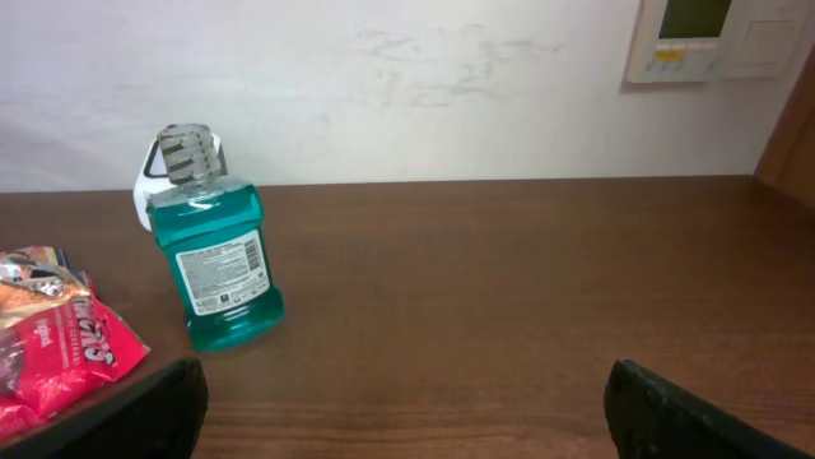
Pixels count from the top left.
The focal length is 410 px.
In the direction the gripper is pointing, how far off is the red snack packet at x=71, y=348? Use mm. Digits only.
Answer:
158
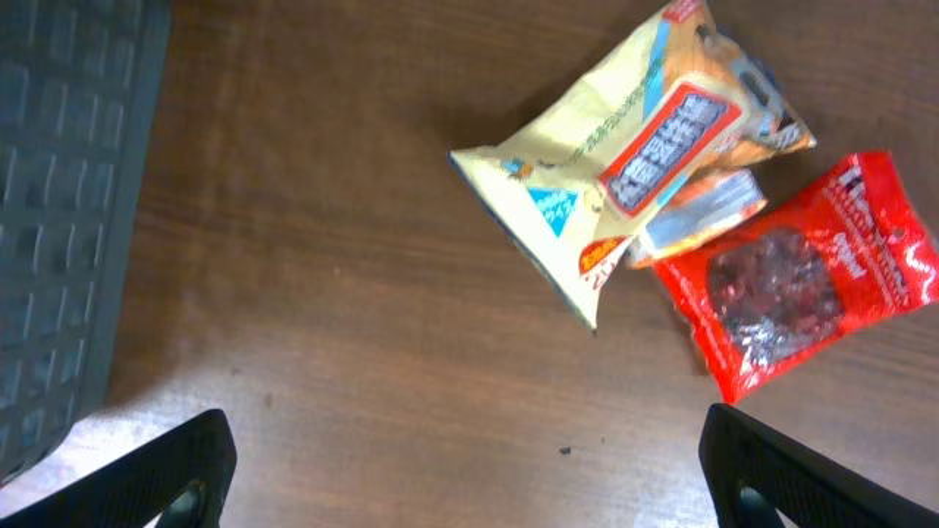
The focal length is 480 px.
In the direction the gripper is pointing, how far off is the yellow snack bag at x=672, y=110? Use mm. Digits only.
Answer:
222
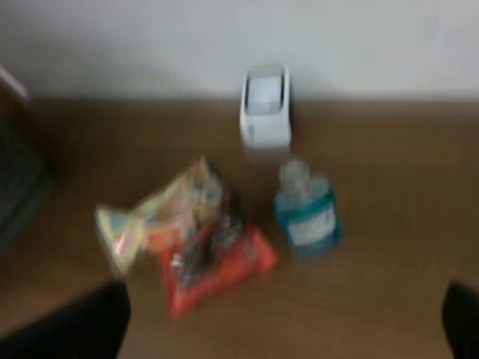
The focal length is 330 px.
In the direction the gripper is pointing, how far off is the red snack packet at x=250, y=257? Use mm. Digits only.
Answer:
295
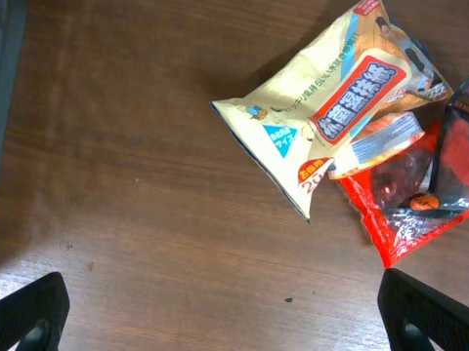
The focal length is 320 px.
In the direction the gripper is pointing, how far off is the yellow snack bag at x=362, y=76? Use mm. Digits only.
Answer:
220
